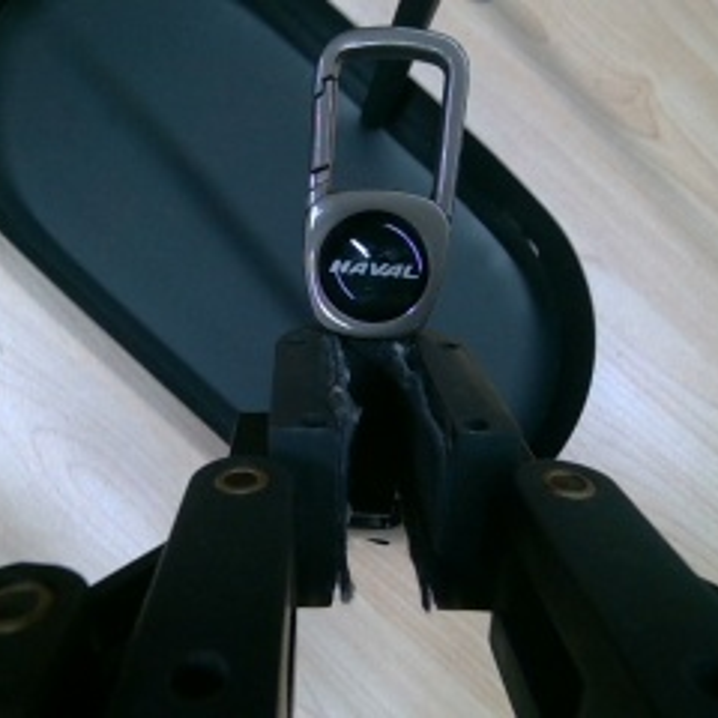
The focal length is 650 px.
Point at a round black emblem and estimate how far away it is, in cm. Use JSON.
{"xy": [372, 261], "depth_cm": 9.4}
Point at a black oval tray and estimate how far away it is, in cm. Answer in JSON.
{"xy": [121, 109], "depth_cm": 27.6}
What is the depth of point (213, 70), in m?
0.278
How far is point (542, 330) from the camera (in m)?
0.285
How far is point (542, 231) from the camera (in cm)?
27.3
